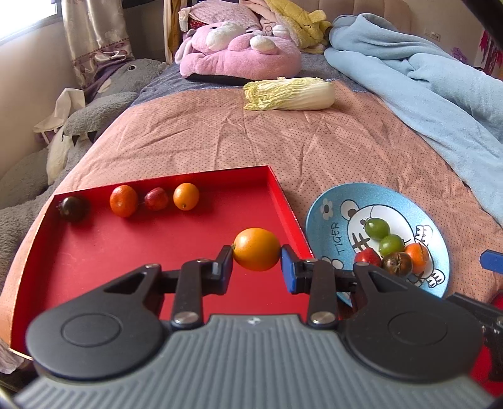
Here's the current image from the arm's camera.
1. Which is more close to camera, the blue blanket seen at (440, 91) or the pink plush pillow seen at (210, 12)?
blue blanket
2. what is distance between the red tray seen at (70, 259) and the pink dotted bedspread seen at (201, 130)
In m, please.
0.324
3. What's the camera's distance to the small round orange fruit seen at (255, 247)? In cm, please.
14.1
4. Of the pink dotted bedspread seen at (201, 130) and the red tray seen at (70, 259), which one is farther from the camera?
pink dotted bedspread
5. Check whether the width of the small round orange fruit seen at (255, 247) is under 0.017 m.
No
